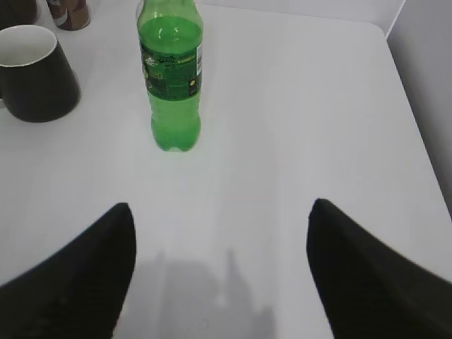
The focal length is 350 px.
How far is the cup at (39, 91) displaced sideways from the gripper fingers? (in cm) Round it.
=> left 20
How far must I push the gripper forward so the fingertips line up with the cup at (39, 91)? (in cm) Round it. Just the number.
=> 28
